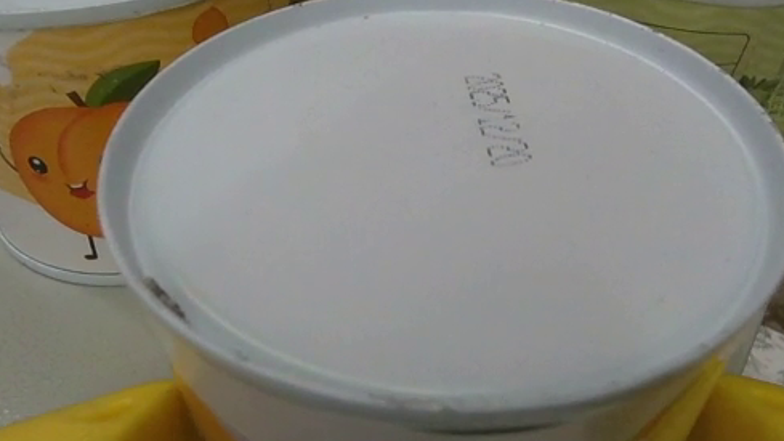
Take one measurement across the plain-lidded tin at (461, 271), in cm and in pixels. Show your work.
Physical size ≈ 5.7 cm
Edge pixels: (122, 271), (783, 271)
Apparent size = 783 - 122 = 661 px
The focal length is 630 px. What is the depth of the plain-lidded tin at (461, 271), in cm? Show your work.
Depth = focal length · physical size / apparent size = 630 · 5.7 / 661 = 5.4 cm
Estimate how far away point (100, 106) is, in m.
0.10
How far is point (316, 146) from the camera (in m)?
0.07
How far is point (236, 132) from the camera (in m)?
0.07
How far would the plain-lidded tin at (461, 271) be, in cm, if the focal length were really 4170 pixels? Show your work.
Depth = focal length · physical size / apparent size = 4170 · 5.7 / 661 = 36.0 cm
